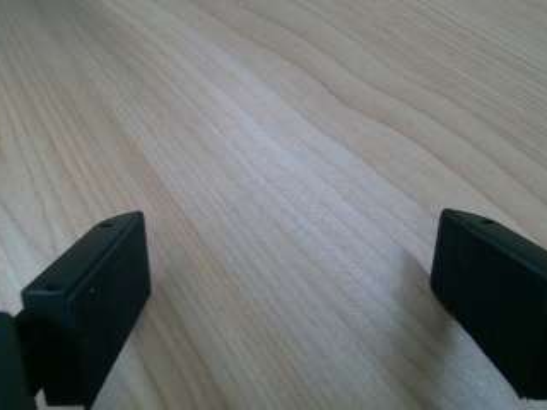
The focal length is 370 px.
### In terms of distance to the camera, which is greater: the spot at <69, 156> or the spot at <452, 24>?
the spot at <452, 24>

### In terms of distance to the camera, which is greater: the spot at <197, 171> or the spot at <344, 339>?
the spot at <197, 171>

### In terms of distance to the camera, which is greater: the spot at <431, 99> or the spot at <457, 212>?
the spot at <431, 99>

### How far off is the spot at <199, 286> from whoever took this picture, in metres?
0.101 m

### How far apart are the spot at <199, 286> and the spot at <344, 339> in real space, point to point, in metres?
0.041 m

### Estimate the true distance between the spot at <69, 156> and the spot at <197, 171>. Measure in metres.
0.043 m

